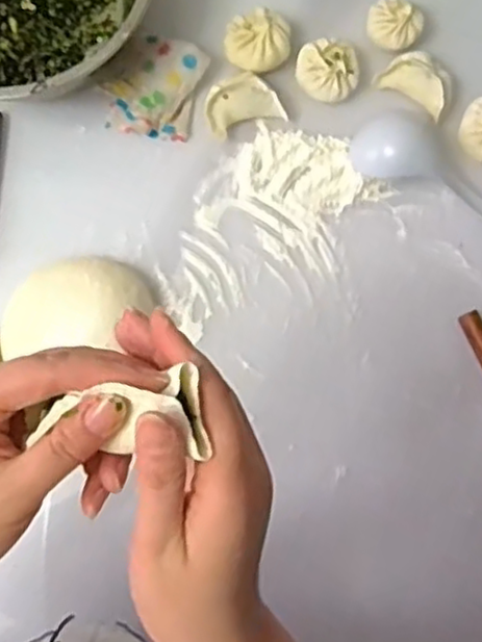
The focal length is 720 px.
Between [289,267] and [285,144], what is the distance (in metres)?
0.126

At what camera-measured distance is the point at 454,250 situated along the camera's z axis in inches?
27.37

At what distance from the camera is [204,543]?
29.5 cm

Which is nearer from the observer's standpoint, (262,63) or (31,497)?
(31,497)

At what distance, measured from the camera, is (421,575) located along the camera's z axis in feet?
2.165

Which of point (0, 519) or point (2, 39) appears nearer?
point (0, 519)

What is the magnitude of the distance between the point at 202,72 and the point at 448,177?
26.5 centimetres

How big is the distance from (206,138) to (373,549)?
0.420 m

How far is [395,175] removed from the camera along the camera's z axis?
2.261 feet

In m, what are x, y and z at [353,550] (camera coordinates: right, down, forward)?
(0.101, 0.204, 0.664)

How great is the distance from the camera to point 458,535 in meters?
0.660

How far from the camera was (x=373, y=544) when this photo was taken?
66.4cm

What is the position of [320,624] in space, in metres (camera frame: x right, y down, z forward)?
(0.070, 0.265, 0.657)

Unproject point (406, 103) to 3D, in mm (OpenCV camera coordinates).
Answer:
(165, -218, 700)

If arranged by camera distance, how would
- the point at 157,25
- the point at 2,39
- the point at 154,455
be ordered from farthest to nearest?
the point at 157,25 > the point at 2,39 > the point at 154,455

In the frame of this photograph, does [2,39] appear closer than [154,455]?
No

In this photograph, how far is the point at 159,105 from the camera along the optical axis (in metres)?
0.695

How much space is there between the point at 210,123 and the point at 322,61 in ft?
0.408

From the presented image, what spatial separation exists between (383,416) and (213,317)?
0.601 feet

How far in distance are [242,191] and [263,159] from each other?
0.128 ft

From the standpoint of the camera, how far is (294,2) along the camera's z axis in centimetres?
73.9

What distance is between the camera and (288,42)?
0.698 meters

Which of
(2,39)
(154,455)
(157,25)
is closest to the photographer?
(154,455)
